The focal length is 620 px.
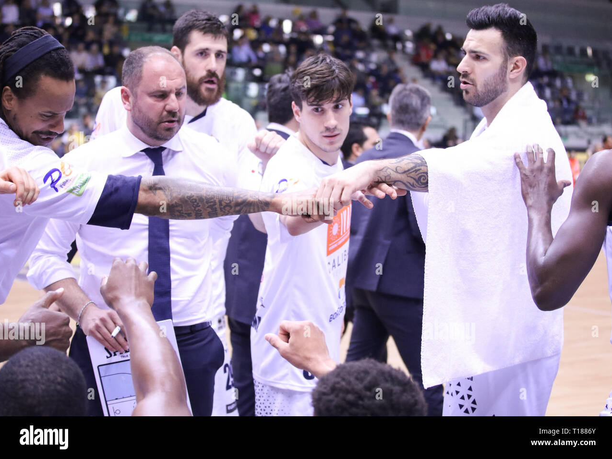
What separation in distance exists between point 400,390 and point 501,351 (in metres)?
0.99

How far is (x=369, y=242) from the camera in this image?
12.4 ft

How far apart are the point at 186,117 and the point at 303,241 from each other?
53.9 inches

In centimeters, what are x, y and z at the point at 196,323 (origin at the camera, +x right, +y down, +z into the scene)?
(-42, 36, 235)

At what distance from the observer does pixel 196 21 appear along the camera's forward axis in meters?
3.57

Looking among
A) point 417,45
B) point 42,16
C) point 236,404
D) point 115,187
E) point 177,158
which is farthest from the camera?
point 417,45

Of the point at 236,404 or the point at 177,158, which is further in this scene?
the point at 236,404

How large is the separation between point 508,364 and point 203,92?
228 centimetres

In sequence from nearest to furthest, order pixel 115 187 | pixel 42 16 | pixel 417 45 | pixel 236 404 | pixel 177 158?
pixel 115 187, pixel 177 158, pixel 236 404, pixel 42 16, pixel 417 45

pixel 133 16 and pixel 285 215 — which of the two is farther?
pixel 133 16

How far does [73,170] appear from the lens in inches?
78.9

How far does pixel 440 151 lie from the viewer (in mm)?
2139

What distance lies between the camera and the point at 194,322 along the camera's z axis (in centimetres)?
234

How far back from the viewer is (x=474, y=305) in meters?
2.09

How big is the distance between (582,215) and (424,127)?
96.2 inches

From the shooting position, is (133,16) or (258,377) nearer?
(258,377)

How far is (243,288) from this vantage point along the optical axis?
3659mm

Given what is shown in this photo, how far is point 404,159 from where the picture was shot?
221cm

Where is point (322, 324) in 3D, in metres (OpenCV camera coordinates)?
(0.07, 0.40, 2.63)

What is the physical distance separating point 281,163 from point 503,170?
96 centimetres

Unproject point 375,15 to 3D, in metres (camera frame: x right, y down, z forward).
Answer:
(2.17, -6.74, 19.43)

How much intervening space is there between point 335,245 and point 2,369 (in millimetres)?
1651

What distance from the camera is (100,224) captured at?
2.04 m
